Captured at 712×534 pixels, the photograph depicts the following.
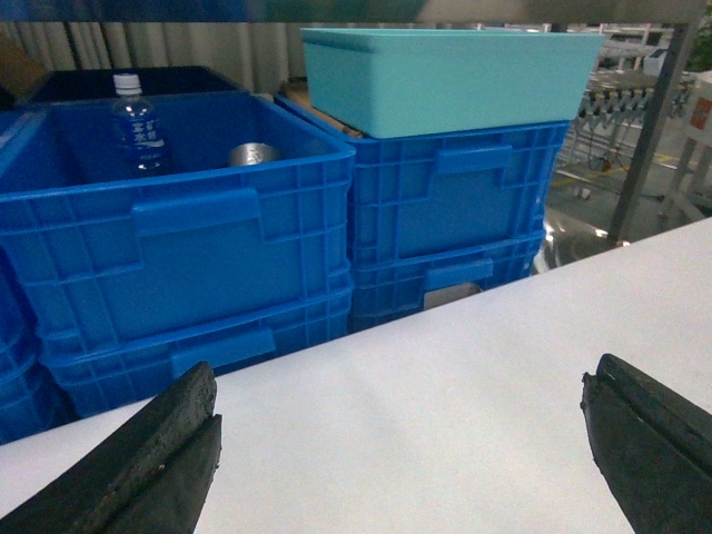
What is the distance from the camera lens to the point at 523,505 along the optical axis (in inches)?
13.35

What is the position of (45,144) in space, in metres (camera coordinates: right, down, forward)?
(-0.398, -0.165, 0.555)

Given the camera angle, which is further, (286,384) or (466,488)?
(286,384)

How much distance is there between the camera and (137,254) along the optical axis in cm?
38.7

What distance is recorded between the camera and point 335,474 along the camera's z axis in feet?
1.197

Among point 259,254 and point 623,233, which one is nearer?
point 259,254

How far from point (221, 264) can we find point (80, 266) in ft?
0.377

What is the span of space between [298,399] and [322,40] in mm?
417

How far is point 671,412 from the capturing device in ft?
0.264

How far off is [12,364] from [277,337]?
233 millimetres

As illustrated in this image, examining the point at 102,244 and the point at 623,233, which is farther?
the point at 623,233

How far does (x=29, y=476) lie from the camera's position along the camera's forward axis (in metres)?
0.359

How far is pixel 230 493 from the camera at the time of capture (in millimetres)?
349

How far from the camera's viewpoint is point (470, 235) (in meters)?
0.608

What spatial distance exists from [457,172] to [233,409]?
1.210ft

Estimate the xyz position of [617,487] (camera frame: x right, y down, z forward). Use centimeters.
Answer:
(5.1, 4.3, 9.1)

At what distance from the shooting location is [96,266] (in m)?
0.378
